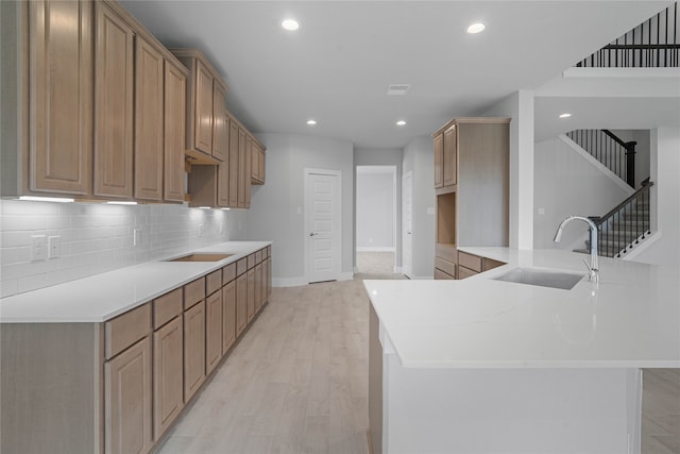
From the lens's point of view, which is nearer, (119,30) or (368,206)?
(119,30)

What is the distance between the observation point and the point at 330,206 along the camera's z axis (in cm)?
654

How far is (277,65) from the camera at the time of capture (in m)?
3.30

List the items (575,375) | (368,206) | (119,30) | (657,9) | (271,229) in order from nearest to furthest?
1. (575,375)
2. (119,30)
3. (657,9)
4. (271,229)
5. (368,206)

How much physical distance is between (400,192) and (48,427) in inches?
275

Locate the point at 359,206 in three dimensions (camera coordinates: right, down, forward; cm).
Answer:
(69, -71, 1185)

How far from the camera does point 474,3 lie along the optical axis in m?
2.33

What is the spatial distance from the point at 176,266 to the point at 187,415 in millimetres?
1029

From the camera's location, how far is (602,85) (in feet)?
12.8

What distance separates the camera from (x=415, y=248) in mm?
6520

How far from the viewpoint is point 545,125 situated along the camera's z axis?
5203 millimetres

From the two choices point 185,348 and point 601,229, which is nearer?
point 185,348

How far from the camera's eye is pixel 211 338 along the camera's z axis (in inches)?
102

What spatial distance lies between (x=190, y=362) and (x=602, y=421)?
217 cm

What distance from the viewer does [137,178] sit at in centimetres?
206

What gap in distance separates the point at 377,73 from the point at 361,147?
390 centimetres

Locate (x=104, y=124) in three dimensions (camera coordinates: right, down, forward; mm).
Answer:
(-1221, -529, 1751)

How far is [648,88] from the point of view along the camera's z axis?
3.90m

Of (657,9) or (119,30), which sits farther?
(657,9)

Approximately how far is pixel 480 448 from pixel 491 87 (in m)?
3.73

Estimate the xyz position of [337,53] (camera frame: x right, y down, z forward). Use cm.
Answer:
(-2, -156, 304)

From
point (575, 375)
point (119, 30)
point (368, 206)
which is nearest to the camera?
point (575, 375)

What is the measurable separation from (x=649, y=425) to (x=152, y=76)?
3.81 meters
